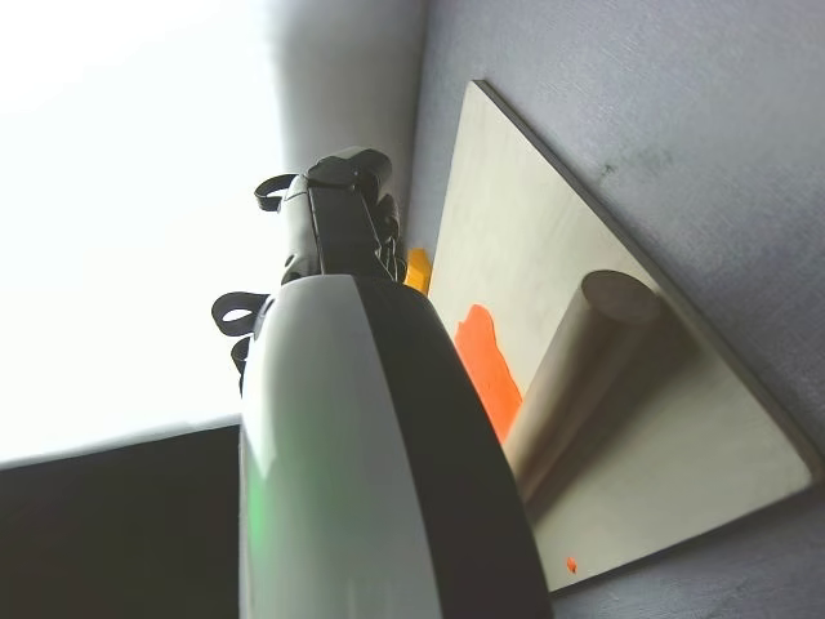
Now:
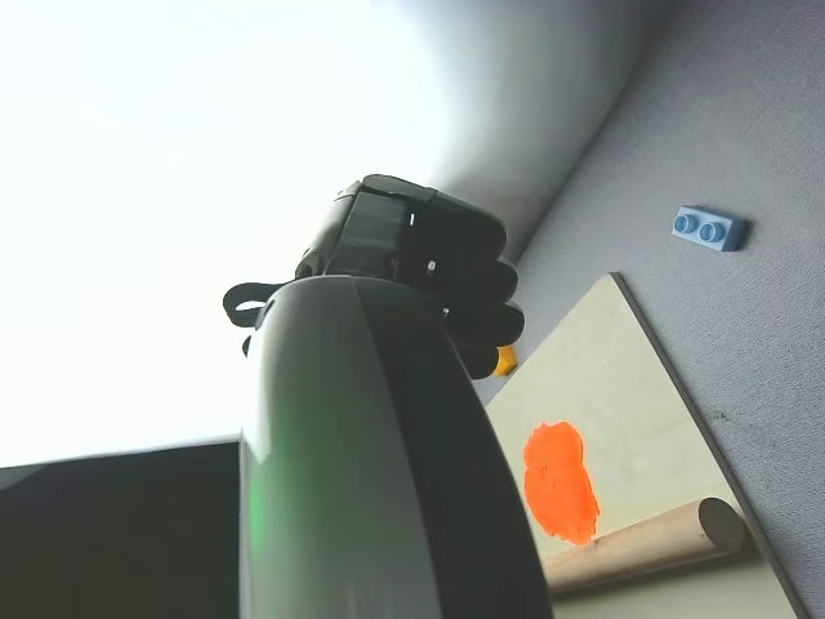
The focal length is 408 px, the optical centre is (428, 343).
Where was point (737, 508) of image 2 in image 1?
[644, 276]
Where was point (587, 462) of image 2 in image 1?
[500, 341]
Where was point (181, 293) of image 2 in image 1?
[41, 233]
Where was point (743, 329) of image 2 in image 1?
[598, 26]
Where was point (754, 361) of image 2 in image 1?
[620, 57]
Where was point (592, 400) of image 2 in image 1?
[489, 255]
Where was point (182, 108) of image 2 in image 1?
out of view
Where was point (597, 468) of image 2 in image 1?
[509, 340]
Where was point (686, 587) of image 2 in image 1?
[621, 446]
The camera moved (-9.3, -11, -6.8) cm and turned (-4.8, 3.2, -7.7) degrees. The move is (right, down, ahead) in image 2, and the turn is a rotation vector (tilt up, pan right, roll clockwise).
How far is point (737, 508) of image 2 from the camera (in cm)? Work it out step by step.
Same point in image 1: (644, 276)
Lens distortion: too large to triangulate
Depth by eye ≈ 20.6 cm
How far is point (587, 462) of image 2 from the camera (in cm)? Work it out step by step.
Same point in image 1: (500, 341)
Lens distortion: small
Corrected for the turn = (500, 341) rotated by (4.8, -3.2, 7.7) degrees = (479, 315)
Parallax in y = 315 − 462 = -147 px
Pixels from centre = 315 − 343 = -28 px
Depth = (focal length × move down − pixels from centre × move ahead) / parallax = (408 × (-11) − (-28) × (-6.8)) / (-147) = (-4488 − 190.4) / (-147) = -4678.4 / (-147) = 31.8 cm
